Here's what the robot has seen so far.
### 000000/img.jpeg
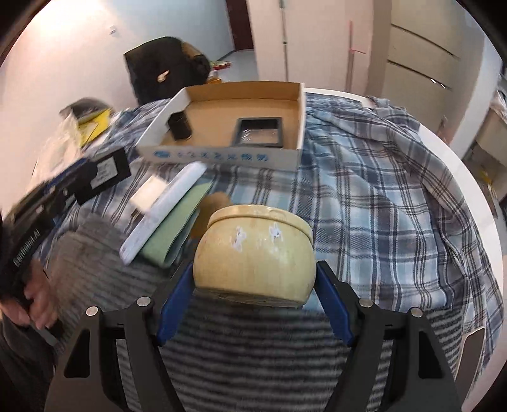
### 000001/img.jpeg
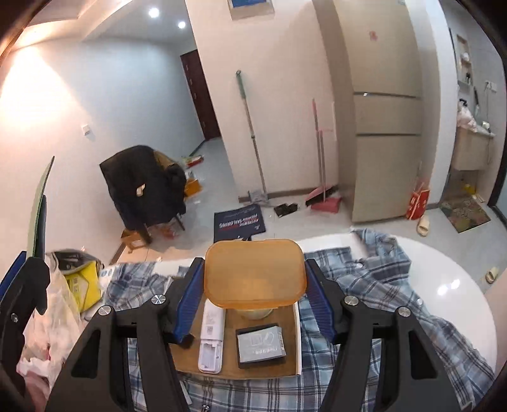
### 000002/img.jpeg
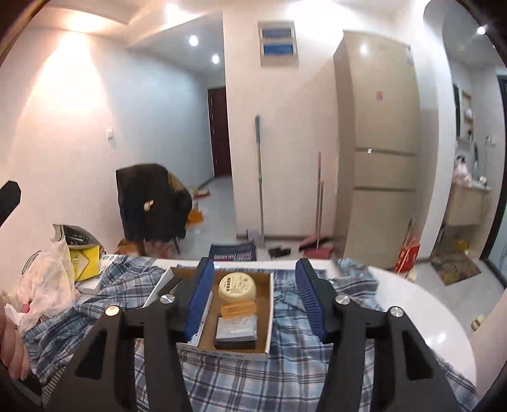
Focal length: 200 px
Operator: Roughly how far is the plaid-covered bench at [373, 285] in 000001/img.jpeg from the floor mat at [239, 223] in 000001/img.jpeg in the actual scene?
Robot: 1432 millimetres or so.
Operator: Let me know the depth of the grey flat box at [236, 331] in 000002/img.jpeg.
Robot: 269 millimetres from the camera.
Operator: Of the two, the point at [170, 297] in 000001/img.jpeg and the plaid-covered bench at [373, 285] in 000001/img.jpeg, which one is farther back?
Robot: The plaid-covered bench at [373, 285] in 000001/img.jpeg, it's more distant.
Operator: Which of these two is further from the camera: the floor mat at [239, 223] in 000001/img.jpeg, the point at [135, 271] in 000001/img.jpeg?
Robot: The floor mat at [239, 223] in 000001/img.jpeg is more distant.
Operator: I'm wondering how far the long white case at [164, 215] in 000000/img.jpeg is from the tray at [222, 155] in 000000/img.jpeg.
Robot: Looks like 101 millimetres.
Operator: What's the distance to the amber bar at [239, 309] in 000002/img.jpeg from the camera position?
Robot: Its depth is about 295 millimetres.
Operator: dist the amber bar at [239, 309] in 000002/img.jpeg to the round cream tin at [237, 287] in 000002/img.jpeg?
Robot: Best guess: 54 millimetres.
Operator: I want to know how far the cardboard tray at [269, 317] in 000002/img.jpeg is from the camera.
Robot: 287 millimetres.
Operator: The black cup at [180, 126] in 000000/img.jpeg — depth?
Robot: 270 millimetres, roughly.
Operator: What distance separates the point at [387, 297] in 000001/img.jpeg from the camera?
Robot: Depth: 230 millimetres.
